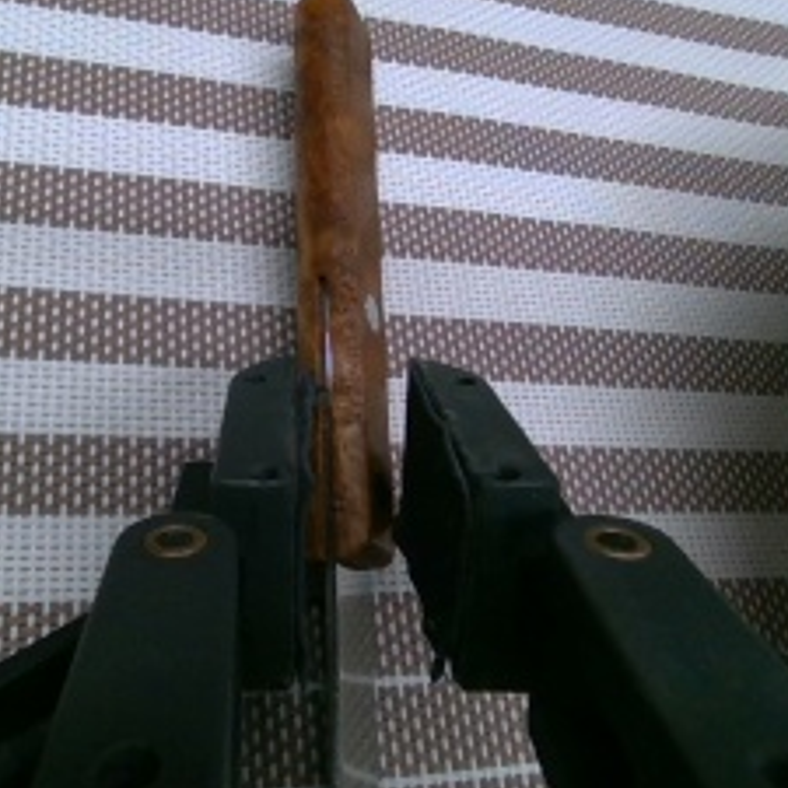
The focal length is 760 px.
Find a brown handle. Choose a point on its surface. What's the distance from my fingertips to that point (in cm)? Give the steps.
Where the fingertips would meet: at (355, 439), depth ≈ 11.4 cm
Brown handle: at (337, 278), depth ≈ 10.0 cm
Ahead = object depth − fingertip depth = 10.0 − 11.4 = -1.4 cm
Right of the fingertips ≈ -0.3 cm
Down from the fingertips ≈ -2.2 cm
Distance = √(ahead² + right² + down²) = √((-1.4)² + (-0.3)² + (-2.2)²) = 2.6 cm
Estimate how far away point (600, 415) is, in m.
0.131
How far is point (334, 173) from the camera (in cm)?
10.6
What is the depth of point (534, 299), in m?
0.137
